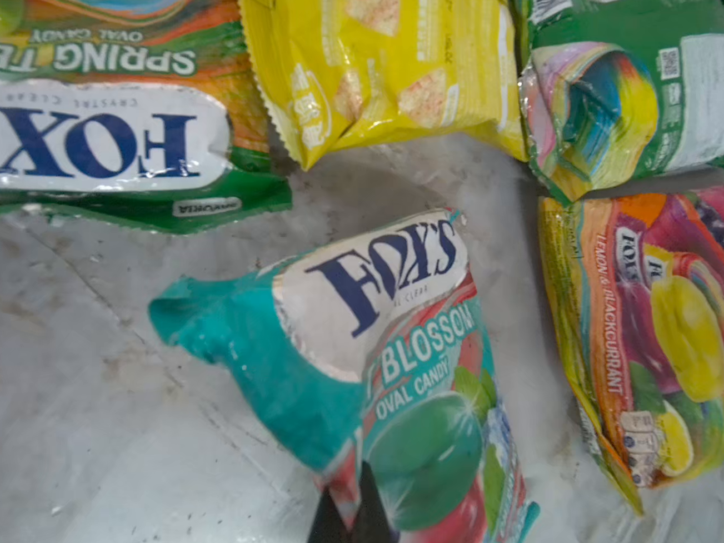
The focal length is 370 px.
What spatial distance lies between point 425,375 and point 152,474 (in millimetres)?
112

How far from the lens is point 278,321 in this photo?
0.075 metres

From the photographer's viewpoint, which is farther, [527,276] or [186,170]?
[527,276]

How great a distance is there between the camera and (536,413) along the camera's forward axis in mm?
183

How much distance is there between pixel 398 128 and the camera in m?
0.141

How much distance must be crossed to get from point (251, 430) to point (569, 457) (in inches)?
5.99

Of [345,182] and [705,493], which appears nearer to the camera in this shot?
[345,182]

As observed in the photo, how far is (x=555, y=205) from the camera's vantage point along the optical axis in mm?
175

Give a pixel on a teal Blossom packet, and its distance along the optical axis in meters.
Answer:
[373, 354], 0.091 meters

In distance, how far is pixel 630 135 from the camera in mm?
172

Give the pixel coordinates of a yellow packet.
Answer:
[379, 54]

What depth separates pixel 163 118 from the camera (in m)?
0.120

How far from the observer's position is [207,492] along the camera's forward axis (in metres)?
0.143

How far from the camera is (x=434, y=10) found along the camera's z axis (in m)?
0.132

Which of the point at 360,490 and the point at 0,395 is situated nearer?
the point at 360,490

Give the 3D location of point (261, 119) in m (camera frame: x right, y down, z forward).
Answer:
(-0.037, -0.051, 0.134)

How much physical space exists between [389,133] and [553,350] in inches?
5.10

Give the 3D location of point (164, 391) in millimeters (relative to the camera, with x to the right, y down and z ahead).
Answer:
(-77, 44, 143)

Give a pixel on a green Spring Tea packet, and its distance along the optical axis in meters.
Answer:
[55,129], 0.113 meters

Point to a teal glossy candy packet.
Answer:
[315,365]

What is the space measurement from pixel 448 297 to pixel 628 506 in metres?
0.162
